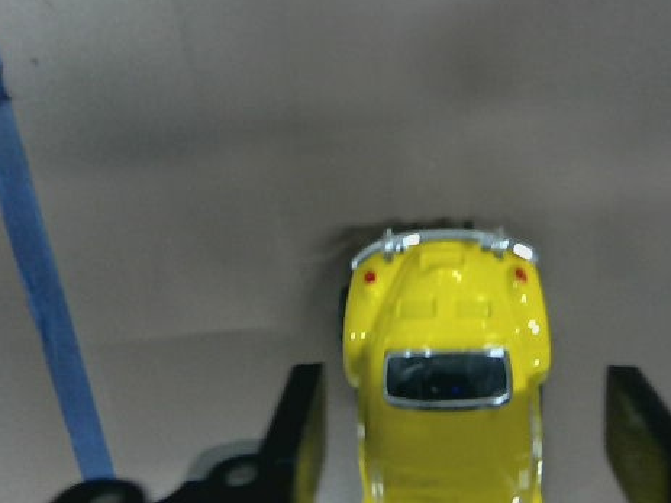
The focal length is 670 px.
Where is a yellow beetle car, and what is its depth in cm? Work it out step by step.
Location: (445, 335)
Endpoints: (344, 366), (548, 366)
Apparent size = 548 − 344 = 204 px
Actual size ≈ 4.5 cm
Distance = focal length × actual size ÷ apparent size = 670 × 4.5 ÷ 204 = 14.8 cm
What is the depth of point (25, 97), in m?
0.158
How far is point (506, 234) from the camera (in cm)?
16.3
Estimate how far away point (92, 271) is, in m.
0.171
